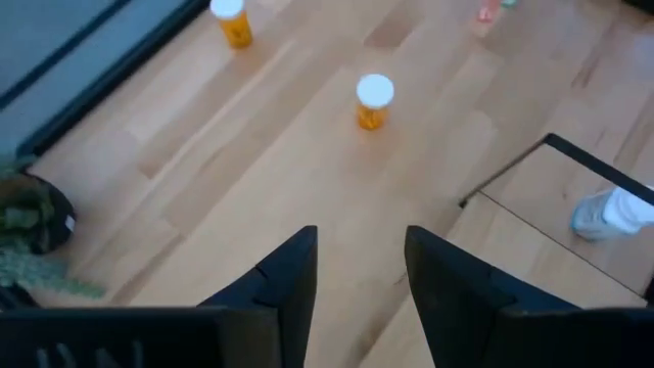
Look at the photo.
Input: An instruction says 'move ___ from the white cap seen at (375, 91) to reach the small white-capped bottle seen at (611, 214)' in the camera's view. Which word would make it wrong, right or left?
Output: left
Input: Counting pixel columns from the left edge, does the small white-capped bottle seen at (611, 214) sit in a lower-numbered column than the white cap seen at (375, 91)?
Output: no
